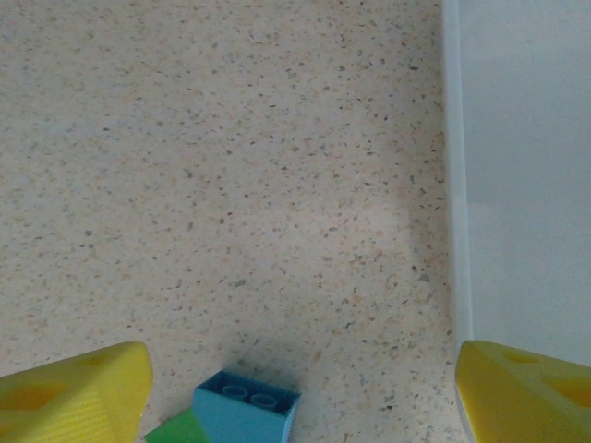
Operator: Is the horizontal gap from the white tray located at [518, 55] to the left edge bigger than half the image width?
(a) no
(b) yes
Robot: b
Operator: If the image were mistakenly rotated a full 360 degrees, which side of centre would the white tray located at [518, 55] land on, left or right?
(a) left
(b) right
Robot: b
